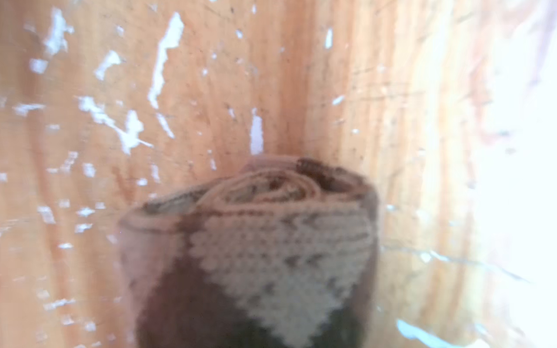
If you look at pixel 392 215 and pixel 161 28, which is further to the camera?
pixel 161 28

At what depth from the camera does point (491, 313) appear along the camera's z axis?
78mm

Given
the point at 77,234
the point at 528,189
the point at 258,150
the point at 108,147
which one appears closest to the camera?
the point at 528,189

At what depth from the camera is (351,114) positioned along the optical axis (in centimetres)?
8.4

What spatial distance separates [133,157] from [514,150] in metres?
0.13

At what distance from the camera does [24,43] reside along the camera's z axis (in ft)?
0.45

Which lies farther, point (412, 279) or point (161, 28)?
point (161, 28)

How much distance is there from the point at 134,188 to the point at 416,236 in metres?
0.11

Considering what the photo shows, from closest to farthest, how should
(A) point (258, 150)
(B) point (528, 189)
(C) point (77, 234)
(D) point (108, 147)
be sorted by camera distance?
(B) point (528, 189)
(A) point (258, 150)
(D) point (108, 147)
(C) point (77, 234)

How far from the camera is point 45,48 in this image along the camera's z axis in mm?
133

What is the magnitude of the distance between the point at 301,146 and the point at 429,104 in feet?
0.11

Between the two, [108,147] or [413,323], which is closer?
[413,323]

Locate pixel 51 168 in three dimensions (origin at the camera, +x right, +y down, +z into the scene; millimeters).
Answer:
(-119, -2, 147)

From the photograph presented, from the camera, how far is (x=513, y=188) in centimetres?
7.2

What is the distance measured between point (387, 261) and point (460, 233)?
0.02m

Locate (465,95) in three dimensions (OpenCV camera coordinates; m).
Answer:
(0.044, -0.017, 0.073)

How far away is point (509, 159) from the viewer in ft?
0.23

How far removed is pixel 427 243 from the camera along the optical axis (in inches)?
3.19

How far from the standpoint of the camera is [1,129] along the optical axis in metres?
0.16

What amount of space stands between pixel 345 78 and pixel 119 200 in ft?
0.35

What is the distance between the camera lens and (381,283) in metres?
0.09

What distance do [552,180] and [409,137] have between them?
1.23 inches

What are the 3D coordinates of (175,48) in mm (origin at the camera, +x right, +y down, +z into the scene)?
(-37, -41, 104)
